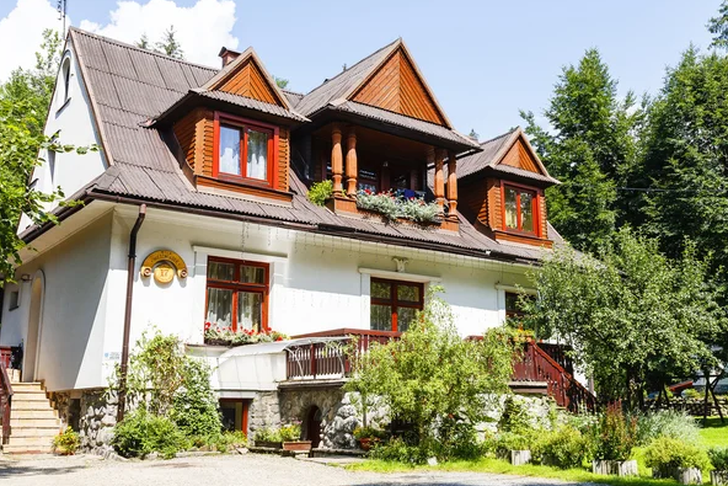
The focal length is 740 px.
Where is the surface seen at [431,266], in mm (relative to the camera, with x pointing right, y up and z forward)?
(1782, -621, 19762)

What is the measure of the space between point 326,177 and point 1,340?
1100 cm

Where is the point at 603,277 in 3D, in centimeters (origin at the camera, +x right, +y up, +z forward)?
(554, -80, 1722)

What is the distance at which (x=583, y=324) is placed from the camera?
56.3ft

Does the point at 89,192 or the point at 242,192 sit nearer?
the point at 89,192

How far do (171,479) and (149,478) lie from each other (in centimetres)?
44

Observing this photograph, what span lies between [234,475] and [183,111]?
935cm

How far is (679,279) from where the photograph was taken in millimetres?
18330

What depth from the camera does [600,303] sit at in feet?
55.9

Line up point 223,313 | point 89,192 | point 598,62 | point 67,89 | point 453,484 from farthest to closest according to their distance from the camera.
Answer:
point 598,62, point 67,89, point 223,313, point 89,192, point 453,484

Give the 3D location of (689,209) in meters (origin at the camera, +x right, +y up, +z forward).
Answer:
(11.49, 1.17, 26.26)

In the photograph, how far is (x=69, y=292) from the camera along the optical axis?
16932 mm

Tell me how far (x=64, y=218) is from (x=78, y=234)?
1.55m

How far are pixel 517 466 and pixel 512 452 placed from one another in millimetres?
464

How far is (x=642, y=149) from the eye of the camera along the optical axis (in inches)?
1235

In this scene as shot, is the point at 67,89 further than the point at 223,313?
Yes

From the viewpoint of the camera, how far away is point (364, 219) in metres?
18.5

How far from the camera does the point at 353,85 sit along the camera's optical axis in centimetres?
1935

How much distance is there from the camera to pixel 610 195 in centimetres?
2988

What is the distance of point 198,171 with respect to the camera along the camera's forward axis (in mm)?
16210

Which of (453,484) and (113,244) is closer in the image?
(453,484)

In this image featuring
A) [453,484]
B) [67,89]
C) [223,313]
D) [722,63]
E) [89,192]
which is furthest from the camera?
[722,63]

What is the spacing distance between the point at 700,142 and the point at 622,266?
12.2 metres
